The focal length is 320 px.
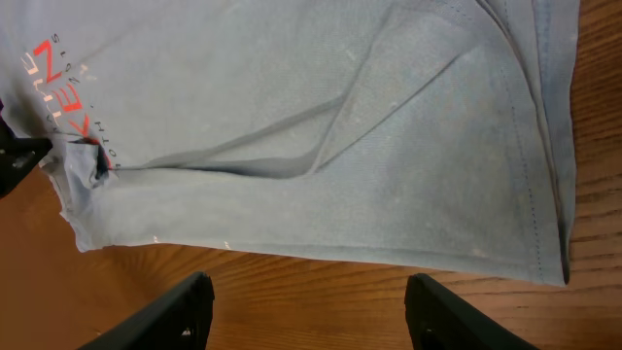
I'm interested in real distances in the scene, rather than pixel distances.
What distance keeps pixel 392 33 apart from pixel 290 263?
0.21 m

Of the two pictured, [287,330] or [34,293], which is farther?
[34,293]

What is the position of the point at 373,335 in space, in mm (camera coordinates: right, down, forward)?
(55, 136, 264)

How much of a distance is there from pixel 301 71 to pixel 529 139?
12.9 cm

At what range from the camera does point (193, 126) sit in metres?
0.28

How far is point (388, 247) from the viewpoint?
0.22 meters

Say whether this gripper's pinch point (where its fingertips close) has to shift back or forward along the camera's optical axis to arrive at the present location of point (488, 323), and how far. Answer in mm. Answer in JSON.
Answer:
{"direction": "back", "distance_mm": 32}

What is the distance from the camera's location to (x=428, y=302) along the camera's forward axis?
0.08 m

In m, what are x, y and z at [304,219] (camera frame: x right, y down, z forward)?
(-0.003, 0.036, 0.251)

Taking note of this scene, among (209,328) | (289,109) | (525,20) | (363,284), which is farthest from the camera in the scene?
(363,284)

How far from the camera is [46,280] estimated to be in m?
0.89

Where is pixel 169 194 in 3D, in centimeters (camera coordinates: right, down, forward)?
(-15.3, 2.3, 34.8)

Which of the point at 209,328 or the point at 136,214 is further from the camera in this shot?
the point at 136,214

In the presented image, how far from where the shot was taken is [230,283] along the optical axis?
35.8 cm

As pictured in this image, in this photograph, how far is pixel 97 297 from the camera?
2.354 ft

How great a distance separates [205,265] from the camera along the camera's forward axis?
37.3 cm

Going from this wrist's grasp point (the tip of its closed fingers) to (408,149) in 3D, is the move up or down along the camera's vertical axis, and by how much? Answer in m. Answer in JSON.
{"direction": "up", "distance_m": 0.049}

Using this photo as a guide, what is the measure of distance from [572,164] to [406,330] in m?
0.17

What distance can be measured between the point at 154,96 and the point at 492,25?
0.27 meters

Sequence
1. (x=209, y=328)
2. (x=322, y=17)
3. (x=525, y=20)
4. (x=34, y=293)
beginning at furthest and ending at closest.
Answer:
(x=34, y=293), (x=322, y=17), (x=525, y=20), (x=209, y=328)

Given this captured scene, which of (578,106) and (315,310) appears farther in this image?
(315,310)

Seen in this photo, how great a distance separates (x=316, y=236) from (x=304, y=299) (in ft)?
0.27

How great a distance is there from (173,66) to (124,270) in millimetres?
431

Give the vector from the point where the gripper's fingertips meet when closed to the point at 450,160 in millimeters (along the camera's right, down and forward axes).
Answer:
(78, -42, 77)

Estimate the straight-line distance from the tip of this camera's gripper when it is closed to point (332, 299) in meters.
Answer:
0.20

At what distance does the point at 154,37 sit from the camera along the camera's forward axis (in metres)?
0.26

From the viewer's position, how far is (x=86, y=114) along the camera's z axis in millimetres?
378
